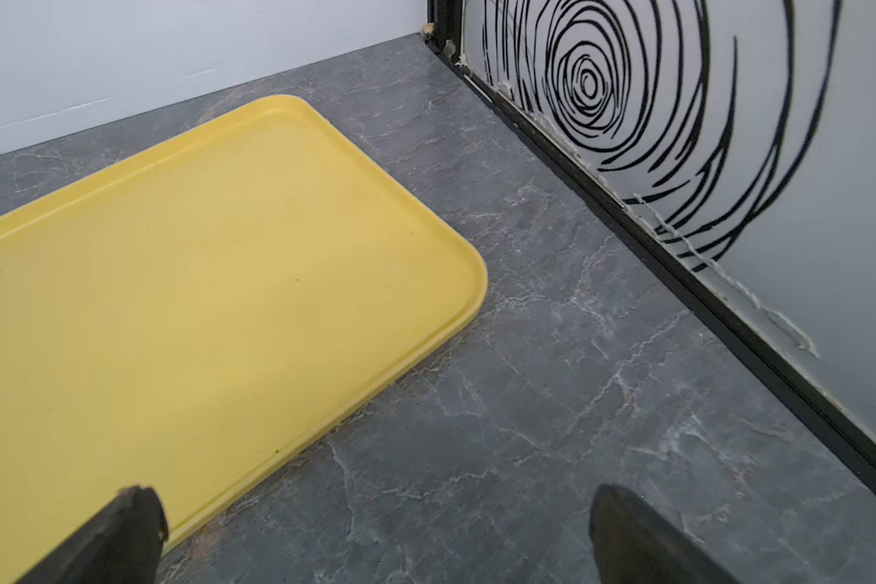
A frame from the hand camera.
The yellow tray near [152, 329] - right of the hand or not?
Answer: Nope
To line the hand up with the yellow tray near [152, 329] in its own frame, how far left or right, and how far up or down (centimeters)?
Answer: Left: 12.5 centimeters and down: 6.5 centimeters
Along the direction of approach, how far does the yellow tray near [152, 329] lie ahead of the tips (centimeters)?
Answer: 15.0 centimeters
